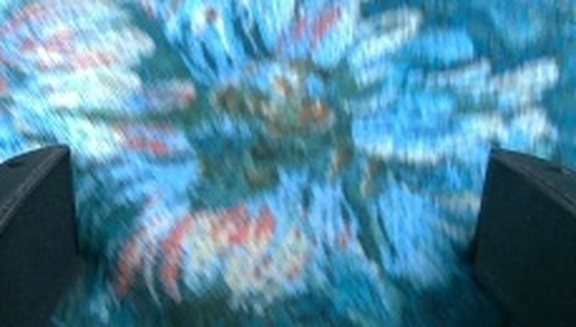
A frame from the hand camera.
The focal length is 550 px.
Operator: Identify the one closer to the camera: point x=152, y=69 or point x=134, y=270.
Robot: Looks like point x=134, y=270.
Operator: Please give distance of point x=199, y=290 from point x=295, y=46.
Robot: Close to 66 millimetres.
Operator: I need to know which is nearer the camera, point x=46, y=49 or point x=199, y=290.
Robot: Point x=199, y=290, I think.
